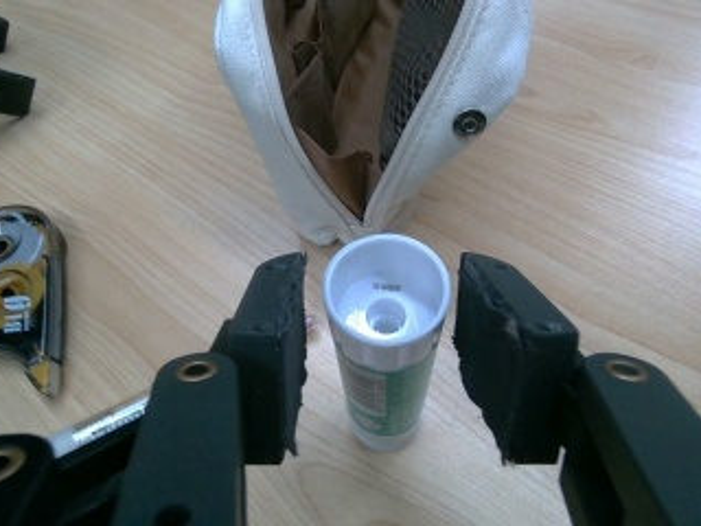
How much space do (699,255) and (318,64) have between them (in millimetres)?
178

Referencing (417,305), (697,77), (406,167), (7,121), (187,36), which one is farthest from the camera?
(187,36)

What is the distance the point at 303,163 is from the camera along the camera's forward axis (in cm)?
16.6

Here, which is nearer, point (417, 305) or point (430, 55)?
point (417, 305)

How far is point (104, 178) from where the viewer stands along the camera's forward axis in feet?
0.821

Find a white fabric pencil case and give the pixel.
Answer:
(373,112)

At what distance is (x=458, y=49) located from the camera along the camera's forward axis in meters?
0.137

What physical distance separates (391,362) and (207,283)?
0.458 feet

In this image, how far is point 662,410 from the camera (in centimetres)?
6.1

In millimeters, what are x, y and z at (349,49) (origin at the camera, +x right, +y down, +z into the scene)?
(-1, -121, 269)

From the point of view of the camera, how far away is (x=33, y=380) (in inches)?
7.12

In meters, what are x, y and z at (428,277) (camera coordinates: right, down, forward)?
(0.015, 0.003, 0.094)

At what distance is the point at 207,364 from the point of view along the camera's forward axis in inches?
2.75

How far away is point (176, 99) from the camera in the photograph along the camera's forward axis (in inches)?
11.05

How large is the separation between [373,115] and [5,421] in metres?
0.215

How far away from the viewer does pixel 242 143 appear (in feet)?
0.843

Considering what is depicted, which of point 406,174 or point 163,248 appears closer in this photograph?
point 406,174

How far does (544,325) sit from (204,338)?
0.504 feet

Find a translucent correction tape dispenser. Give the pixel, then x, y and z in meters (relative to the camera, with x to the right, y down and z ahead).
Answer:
[3, 288], at (-0.148, 0.011, 0.200)
